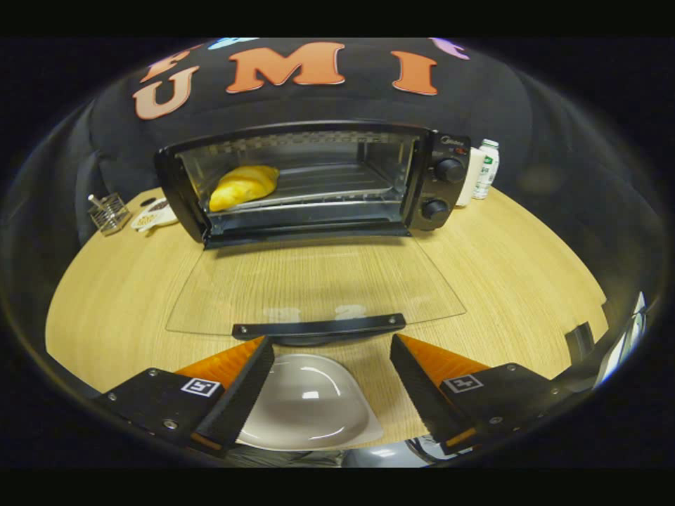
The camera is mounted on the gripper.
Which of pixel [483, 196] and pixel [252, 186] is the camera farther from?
pixel [483, 196]

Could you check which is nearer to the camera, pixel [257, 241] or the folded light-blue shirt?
I can't tell, because I don't see any folded light-blue shirt.

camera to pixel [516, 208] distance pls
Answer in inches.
19.4 inches

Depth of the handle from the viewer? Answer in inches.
7.0 inches

